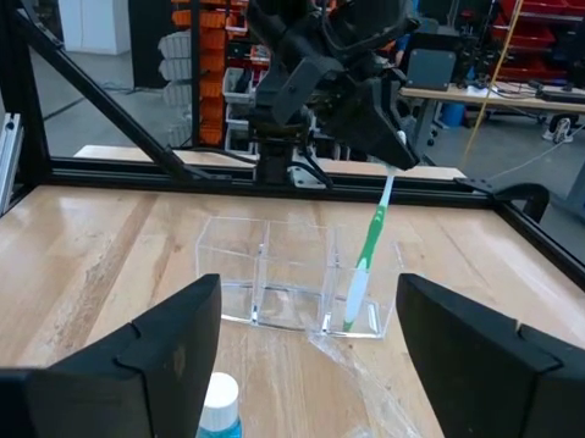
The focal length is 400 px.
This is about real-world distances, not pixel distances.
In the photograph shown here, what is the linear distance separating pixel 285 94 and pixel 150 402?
0.248 m

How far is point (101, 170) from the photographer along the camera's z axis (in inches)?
23.31

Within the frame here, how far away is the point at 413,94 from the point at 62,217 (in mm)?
1895

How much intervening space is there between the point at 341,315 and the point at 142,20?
3523 millimetres

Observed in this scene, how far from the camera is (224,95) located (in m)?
2.367

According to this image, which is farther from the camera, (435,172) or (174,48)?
(174,48)

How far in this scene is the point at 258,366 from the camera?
1.069ft

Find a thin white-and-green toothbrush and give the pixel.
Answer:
[366,259]

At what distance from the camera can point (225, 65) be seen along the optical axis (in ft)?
7.755

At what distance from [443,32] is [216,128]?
138.6 centimetres

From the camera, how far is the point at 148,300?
37.9cm

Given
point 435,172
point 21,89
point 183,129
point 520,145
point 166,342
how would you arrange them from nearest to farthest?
point 166,342
point 21,89
point 435,172
point 183,129
point 520,145

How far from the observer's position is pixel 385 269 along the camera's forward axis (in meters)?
0.471

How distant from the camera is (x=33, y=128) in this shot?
0.527m

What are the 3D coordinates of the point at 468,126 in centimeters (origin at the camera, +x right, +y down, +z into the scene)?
(171.7, -91.1, 397.9)

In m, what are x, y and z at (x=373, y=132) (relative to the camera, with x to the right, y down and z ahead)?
(0.063, -0.068, 0.317)

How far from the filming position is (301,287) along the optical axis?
42.2 centimetres

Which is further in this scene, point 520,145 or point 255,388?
point 520,145
